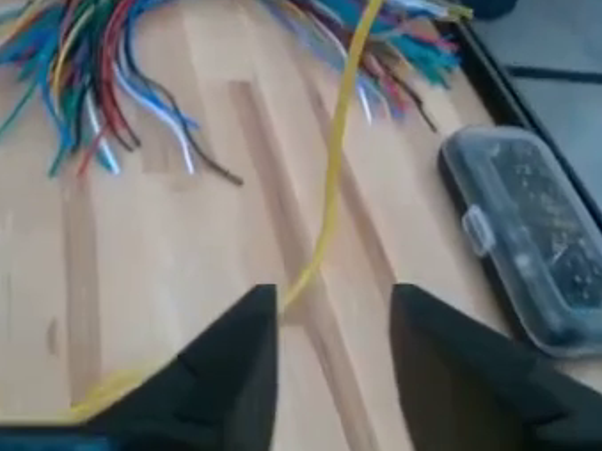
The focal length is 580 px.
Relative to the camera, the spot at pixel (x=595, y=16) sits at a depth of 255.5 centimeters.
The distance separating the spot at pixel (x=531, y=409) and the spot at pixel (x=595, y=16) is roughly 295.5 centimeters.
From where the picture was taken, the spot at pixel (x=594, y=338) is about 30.6 centimeters away.
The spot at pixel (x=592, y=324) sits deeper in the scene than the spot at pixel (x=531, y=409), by 24.4 centimeters.
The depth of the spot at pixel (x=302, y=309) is 29.7 centimeters.
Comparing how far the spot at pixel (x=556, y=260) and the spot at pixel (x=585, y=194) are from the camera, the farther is the spot at pixel (x=585, y=194).
